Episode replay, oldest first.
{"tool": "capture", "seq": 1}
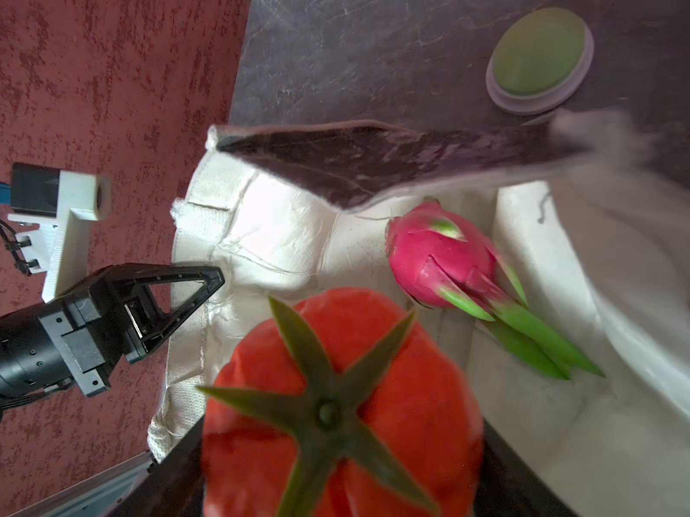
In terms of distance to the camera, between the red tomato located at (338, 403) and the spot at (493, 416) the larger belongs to the spot at (493, 416).
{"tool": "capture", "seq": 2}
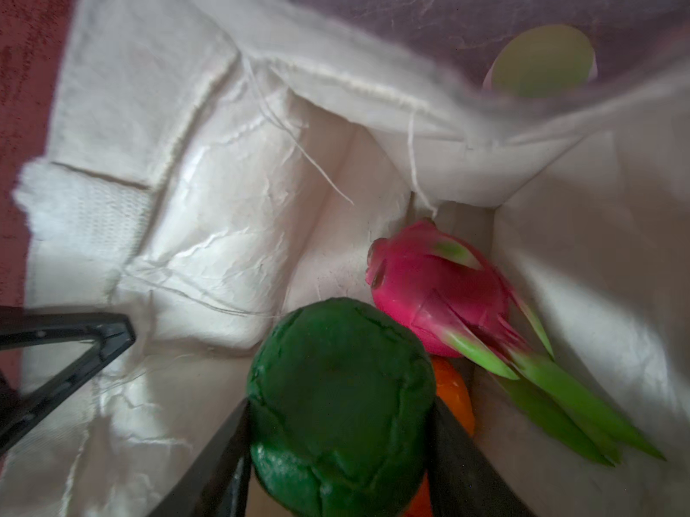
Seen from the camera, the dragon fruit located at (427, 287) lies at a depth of 0.191 m.
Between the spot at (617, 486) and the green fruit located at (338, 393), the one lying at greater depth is the spot at (617, 486).
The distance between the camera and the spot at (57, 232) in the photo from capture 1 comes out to 0.185 m.
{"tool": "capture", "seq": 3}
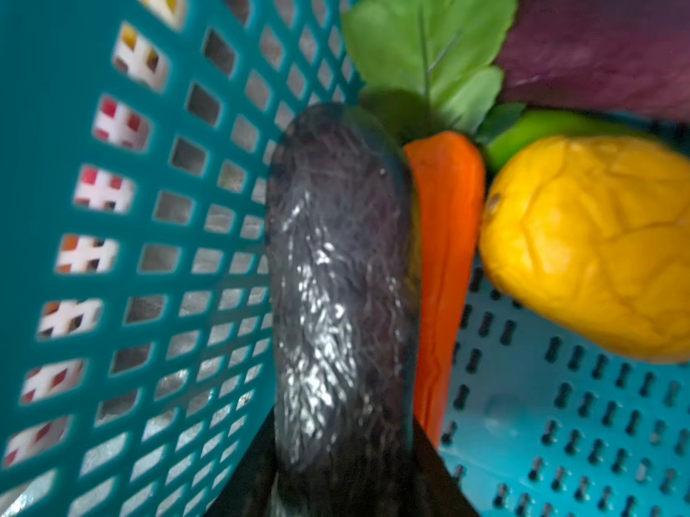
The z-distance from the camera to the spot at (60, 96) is 0.039 m.
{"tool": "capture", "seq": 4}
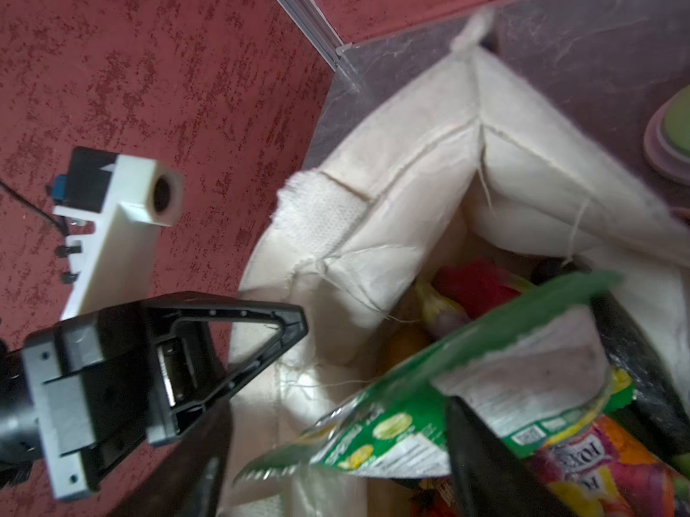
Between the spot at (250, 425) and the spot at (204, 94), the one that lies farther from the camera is the spot at (204, 94).
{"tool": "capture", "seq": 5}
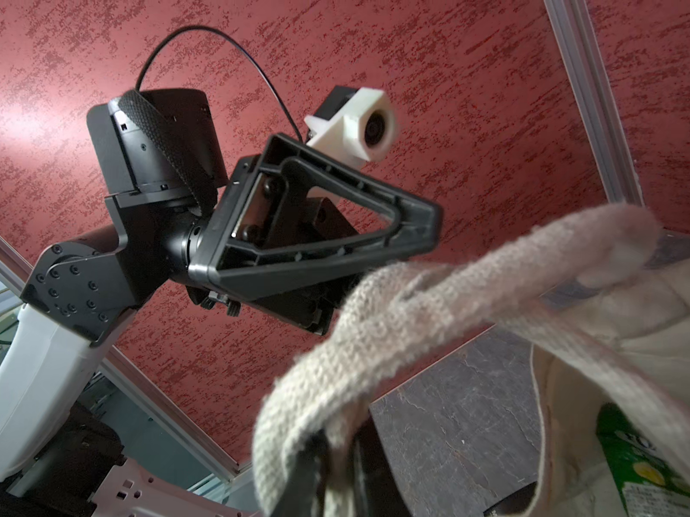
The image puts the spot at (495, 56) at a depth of 0.497 m.
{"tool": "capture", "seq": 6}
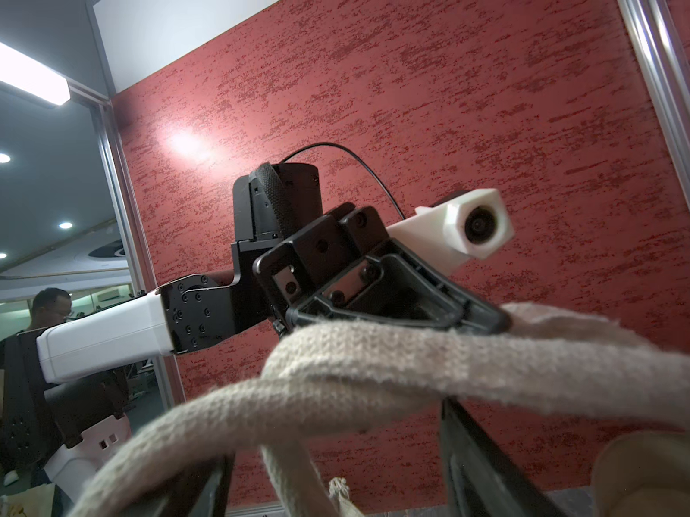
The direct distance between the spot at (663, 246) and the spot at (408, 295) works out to 0.586 m.
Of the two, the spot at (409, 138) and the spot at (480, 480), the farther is the spot at (409, 138).
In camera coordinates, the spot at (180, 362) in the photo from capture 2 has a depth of 0.174 m.
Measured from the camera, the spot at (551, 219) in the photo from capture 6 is 0.504 m away.
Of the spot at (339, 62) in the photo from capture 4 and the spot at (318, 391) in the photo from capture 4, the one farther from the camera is the spot at (339, 62) in the photo from capture 4.
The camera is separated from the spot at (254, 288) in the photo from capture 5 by 0.117 m.
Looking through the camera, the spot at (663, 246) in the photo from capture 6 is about 0.479 m away.
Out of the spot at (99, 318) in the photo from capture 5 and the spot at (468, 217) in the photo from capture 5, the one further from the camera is the spot at (468, 217) in the photo from capture 5.
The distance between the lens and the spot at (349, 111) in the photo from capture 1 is 0.414 m.
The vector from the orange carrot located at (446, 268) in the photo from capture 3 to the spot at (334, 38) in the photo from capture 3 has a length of 0.077 m.
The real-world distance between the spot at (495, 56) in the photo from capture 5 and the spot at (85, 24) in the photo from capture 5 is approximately 0.653 m.
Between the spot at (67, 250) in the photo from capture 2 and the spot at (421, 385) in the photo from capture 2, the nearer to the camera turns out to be the spot at (421, 385) in the photo from capture 2.
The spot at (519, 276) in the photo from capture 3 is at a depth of 0.078 m.
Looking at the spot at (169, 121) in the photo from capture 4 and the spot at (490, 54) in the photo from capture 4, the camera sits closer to the spot at (490, 54) in the photo from capture 4.
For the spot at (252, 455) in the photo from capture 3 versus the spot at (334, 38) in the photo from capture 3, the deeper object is the spot at (334, 38) in the photo from capture 3.
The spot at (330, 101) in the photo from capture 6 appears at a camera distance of 0.560 m.
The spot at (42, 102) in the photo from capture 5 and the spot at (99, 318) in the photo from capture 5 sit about 0.490 m from each other.
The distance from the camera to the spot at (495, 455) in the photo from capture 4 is 0.072 m.
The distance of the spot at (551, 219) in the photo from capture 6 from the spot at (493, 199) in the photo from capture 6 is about 0.425 m.
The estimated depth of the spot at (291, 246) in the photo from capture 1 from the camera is 0.230 m.
